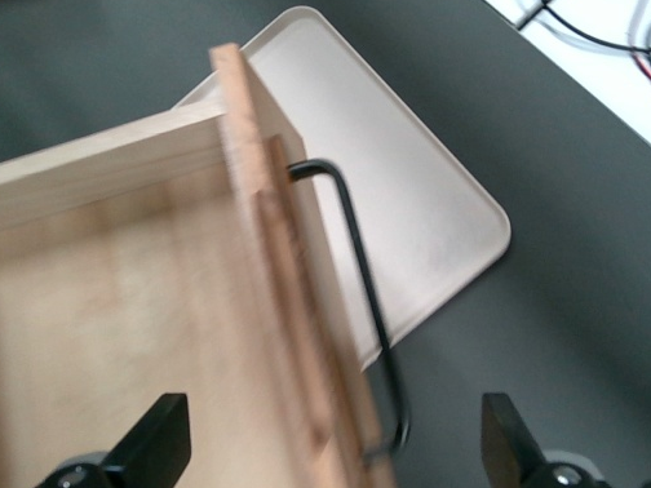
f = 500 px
### Farther one, the point at [160, 38] or the point at [523, 173]?
the point at [160, 38]

### depth of the point at [279, 355]
Give it in centimeters. Round it.
20 centimeters

### Does the gap between the lens and the point at [457, 207] exceed 30 centimeters? (yes/no)
yes

### Depth of the point at [452, 310] from the viewer in centimeters? Round it.
53 centimeters

### Identify the one closer to the camera: the point at [18, 366] or the point at [85, 56].
the point at [18, 366]

### In three-dimensional space, how far apart are the point at [85, 56] and the point at [457, 207] in centimeters? Round it.
53 centimeters

